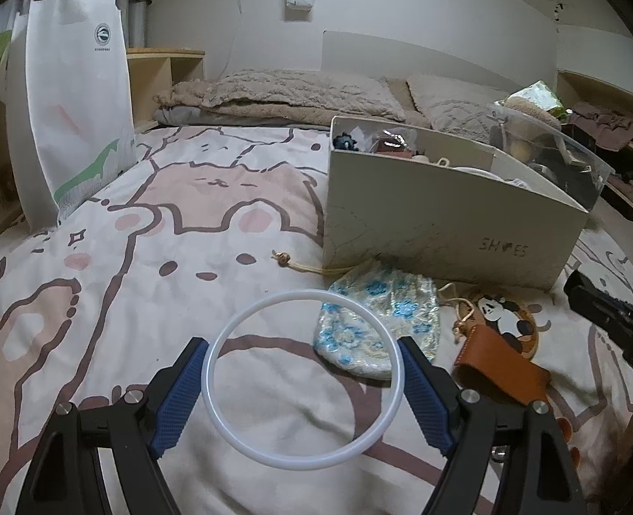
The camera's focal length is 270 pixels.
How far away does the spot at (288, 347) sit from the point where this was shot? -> about 0.185 m
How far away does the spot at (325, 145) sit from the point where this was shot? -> about 0.605 m
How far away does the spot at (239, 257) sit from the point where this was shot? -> about 0.263 m
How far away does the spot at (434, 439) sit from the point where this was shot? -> about 0.065 m
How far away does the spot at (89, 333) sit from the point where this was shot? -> about 0.152 m
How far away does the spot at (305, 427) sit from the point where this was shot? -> about 0.137 m
